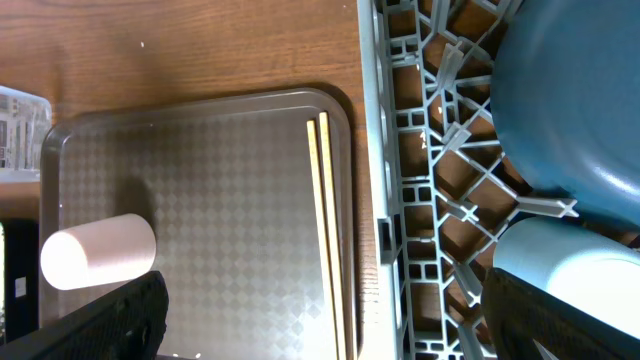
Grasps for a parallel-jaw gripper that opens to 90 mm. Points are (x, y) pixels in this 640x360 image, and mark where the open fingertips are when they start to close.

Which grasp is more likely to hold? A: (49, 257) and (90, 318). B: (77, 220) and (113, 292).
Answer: B

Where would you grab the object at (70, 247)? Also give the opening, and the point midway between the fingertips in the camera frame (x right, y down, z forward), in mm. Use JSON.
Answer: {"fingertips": [[90, 213], [99, 294]], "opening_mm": 85, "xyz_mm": [-231, 78, 335]}

